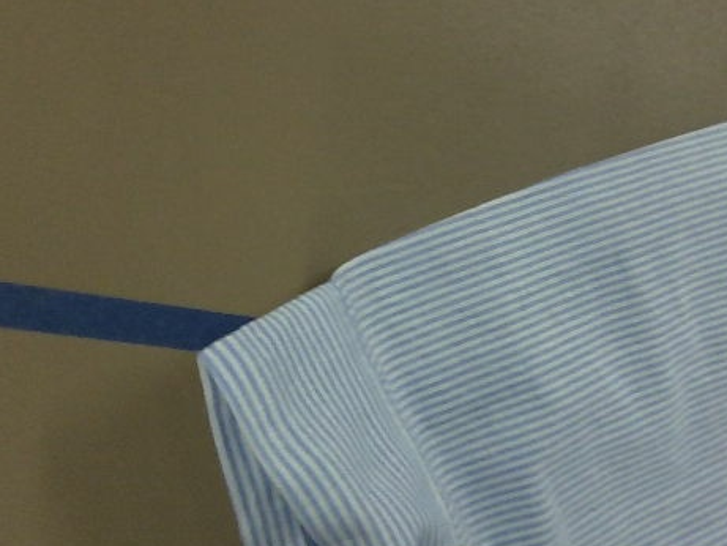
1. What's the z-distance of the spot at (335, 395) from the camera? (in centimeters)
16.4 cm
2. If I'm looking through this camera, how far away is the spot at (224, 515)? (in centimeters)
16.9 cm
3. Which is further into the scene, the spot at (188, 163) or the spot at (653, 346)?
the spot at (653, 346)
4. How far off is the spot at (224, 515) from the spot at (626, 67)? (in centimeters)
15.7 cm
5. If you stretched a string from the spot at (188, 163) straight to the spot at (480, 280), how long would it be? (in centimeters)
7.6 cm
